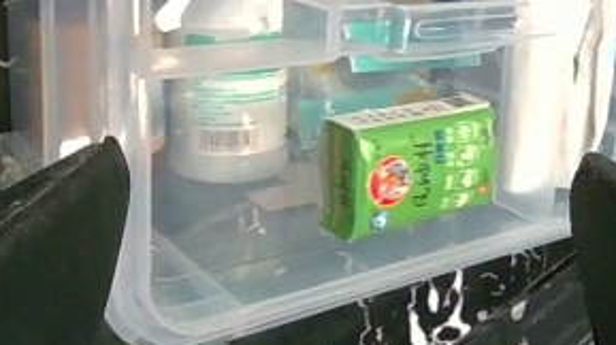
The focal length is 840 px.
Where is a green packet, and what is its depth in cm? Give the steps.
Position in the image: (403, 167)
Edges: (398, 104), (418, 222)
Size in pixels = √((418 - 398)² + (222 - 104)²) = 120 px
Actual size ≈ 3.5 cm
Distance = focal length × actual size / size in pixels = 840 × 3.5 / 120 = 24.5 cm
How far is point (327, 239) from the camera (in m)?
0.245
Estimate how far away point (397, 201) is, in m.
0.243
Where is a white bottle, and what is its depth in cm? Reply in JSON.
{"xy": [229, 120], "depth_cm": 30.8}
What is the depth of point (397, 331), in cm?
43.3
